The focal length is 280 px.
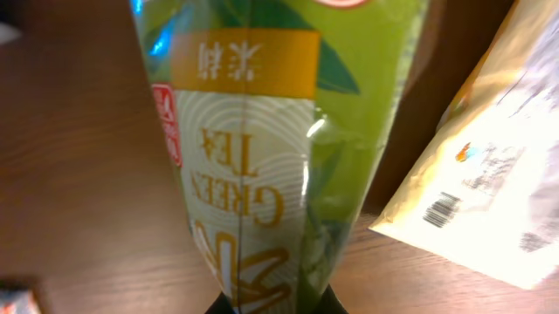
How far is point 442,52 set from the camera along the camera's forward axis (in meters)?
0.203

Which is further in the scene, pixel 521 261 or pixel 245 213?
pixel 521 261

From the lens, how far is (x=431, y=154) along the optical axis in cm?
19.7

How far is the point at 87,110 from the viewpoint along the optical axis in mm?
256

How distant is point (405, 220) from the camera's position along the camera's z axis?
204mm

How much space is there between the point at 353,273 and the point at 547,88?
0.202 m

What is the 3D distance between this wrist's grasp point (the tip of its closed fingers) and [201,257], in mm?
217

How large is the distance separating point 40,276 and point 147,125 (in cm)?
24.2

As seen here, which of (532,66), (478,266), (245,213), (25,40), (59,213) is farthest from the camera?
(59,213)

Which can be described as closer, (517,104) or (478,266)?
(517,104)

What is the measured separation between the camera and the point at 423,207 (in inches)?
7.83

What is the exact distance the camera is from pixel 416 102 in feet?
0.706

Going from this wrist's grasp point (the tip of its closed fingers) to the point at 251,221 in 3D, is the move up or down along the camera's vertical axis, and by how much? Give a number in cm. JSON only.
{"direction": "up", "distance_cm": 2.2}

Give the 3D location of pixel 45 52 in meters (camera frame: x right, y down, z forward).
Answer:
(-0.202, -0.090, 0.245)

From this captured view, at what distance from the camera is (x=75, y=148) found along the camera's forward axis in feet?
0.884

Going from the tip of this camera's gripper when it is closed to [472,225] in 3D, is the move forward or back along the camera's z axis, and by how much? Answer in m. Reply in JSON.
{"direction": "forward", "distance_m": 0.100}

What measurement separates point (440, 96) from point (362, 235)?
0.132 metres

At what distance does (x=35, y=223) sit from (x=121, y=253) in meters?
0.101

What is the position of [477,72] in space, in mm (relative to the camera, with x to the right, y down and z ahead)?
(134, -56, 187)

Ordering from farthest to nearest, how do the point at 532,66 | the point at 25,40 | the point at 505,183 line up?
the point at 25,40
the point at 505,183
the point at 532,66

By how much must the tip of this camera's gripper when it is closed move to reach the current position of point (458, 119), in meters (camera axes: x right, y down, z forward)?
(0.123, -0.060, 0.095)

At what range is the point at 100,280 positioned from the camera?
1.035ft

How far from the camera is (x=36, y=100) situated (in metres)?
0.260

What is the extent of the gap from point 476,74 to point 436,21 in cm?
4.7

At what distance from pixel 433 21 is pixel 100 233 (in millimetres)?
358

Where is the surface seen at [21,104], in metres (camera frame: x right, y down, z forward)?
(-0.240, -0.049, 0.263)

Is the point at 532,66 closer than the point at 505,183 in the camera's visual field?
Yes
